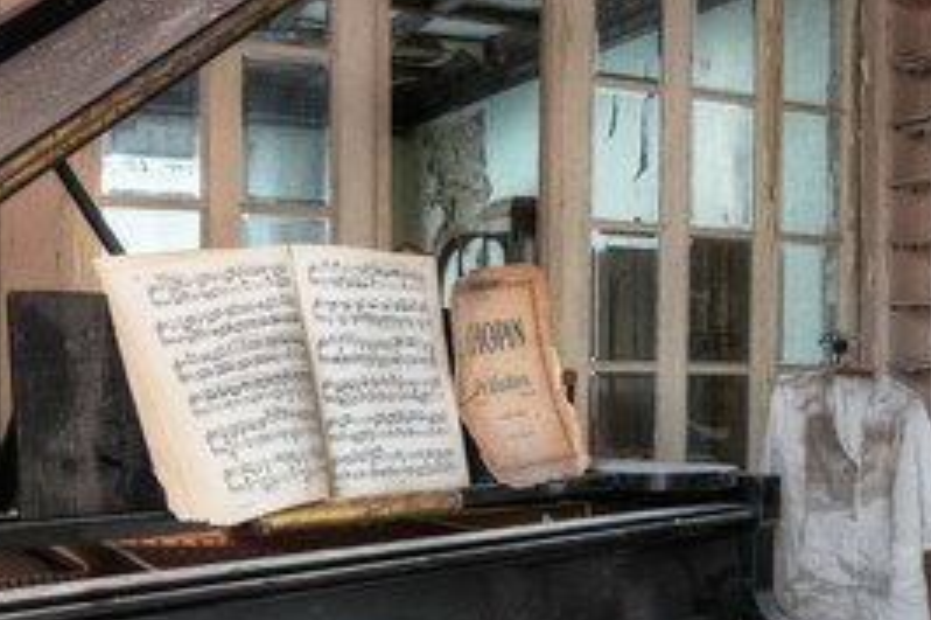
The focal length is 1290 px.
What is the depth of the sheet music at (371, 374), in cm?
167.6
